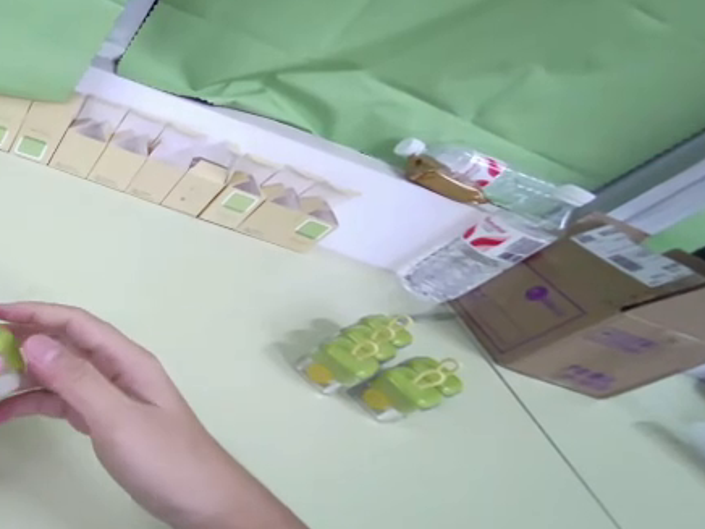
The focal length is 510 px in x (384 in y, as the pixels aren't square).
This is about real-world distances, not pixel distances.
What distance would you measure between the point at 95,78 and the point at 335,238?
0.42 m

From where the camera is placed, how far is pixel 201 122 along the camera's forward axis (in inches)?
23.20

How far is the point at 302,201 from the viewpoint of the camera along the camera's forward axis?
2.312 ft

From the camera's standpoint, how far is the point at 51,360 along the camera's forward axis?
0.620 feet

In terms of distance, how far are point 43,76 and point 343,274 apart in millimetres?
502

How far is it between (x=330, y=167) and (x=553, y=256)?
297mm

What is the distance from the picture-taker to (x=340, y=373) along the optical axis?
1.576 feet

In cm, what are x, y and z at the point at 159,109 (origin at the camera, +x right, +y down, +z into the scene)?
(-19.4, -23.7, 56.3)

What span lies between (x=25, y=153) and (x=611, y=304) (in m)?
0.65

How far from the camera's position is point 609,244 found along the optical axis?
2.632 ft

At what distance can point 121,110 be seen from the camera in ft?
1.81

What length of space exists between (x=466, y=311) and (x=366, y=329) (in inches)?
12.34

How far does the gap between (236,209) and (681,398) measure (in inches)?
27.76

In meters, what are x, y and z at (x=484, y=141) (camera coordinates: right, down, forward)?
(0.158, -0.222, 0.868)

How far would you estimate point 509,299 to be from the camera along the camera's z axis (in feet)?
2.63

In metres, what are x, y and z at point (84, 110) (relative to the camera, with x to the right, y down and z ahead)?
(-0.277, -0.241, 0.532)

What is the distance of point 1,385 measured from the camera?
19.4 centimetres

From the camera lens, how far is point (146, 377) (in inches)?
8.91
